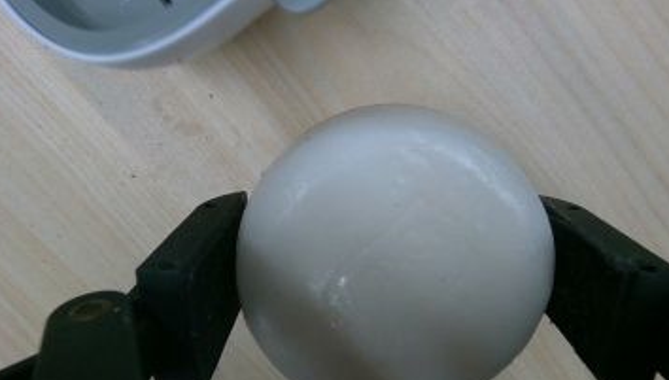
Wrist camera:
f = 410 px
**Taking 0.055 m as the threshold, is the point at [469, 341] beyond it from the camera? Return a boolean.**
true

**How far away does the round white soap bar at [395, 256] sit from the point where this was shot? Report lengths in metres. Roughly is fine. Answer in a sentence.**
Relative to the camera, the round white soap bar at [395, 256] sits at a depth of 0.08 m.

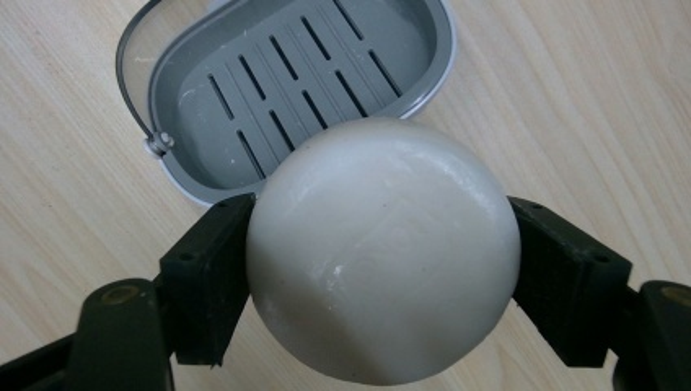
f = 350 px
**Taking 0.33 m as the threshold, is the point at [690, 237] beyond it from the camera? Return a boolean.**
false

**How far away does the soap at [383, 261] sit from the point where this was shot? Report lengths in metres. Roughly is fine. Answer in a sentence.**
Relative to the camera, the soap at [383, 261] sits at a depth of 0.08 m.

